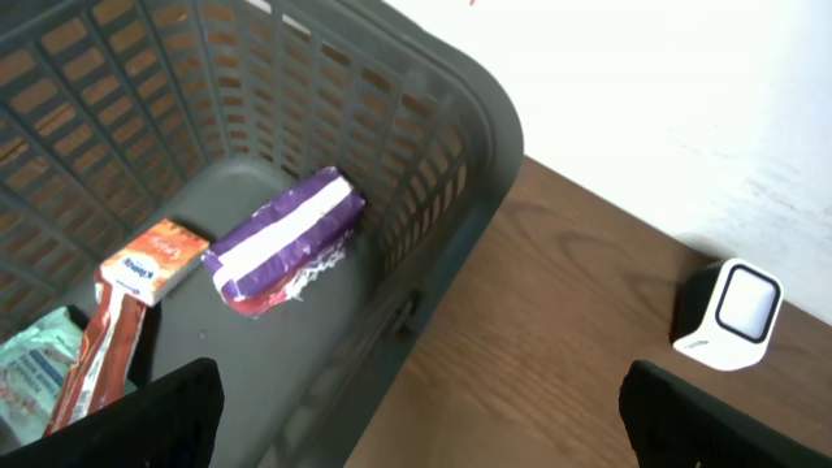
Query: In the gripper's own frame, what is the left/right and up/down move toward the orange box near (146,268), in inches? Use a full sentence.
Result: To line the gripper up with the orange box near (146,268) in its own frame, it should move 9.4 in to the left and 4.6 in down.
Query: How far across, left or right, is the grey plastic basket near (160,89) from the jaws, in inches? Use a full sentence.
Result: The side offset from the fingertips to the grey plastic basket near (160,89) works out to 8.4 in to the left.
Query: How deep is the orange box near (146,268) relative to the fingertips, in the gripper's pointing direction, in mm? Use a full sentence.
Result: Ignoring sideways offset, the orange box near (146,268) is ahead of the fingertips along the gripper's axis by 244 mm.
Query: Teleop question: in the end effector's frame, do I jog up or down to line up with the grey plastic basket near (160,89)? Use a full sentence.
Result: In the gripper's frame, pointing straight at the grey plastic basket near (160,89) requires the gripper to move up.
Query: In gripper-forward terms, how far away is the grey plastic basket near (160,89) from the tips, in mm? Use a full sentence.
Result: For the fingertips to be even with the grey plastic basket near (160,89), the arm must advance 290 mm.
